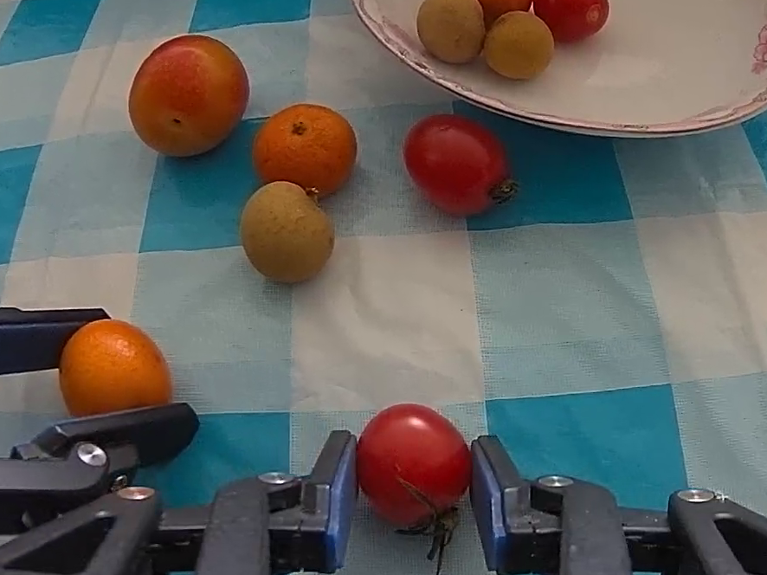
<question>Moving your eyes upward from the bottom of the picture, which do you hit first: the red tomato near (575, 8) or the red fruit near (411, 454)?</question>
<answer>the red fruit</answer>
<question>Which of the red fruit near (411, 454) or the small yellow-brown fruit near (449, 23) could the wrist camera touch with a shorter straight move?</question>
<answer>the red fruit</answer>
<question>If this picture were rotated 180 degrees, would the red tomato near (575, 8) end up to the right or left of the red fruit near (411, 454)?</question>
<answer>left</answer>
<question>If a vertical line is drawn on the image halfway between the red tomato near (575, 8) and the red fruit near (411, 454), is the red fruit near (411, 454) to its right or left?</question>
<answer>left</answer>
<question>If the camera were level and pointing due south, would the flowered white plate near (705, 39) be toward the west or east?</question>
<answer>west</answer>
